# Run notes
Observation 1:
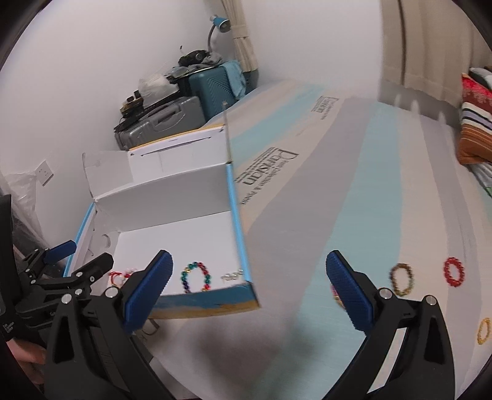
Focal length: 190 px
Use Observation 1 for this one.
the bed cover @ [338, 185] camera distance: 429 mm
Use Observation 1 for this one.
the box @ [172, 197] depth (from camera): 365 mm
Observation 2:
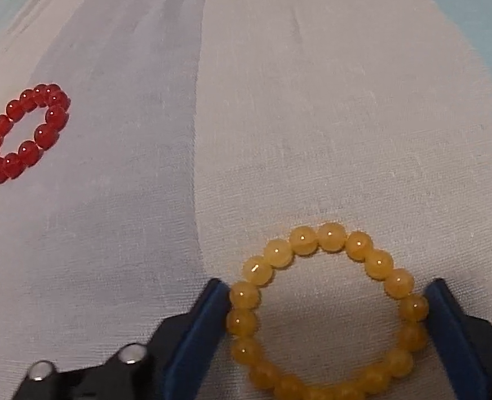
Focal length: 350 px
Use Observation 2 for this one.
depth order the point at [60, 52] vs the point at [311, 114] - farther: The point at [60, 52]
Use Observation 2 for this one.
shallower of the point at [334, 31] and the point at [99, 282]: The point at [99, 282]
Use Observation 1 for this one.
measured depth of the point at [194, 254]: 342 mm
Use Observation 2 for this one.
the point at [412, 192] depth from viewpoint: 118 mm
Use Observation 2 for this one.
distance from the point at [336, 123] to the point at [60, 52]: 224 mm
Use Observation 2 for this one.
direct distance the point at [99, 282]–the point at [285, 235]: 77 mm
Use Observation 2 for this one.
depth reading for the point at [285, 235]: 121 mm
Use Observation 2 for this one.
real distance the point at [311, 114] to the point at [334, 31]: 65 mm
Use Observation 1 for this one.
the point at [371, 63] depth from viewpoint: 669 mm
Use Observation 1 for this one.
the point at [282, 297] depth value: 265 mm
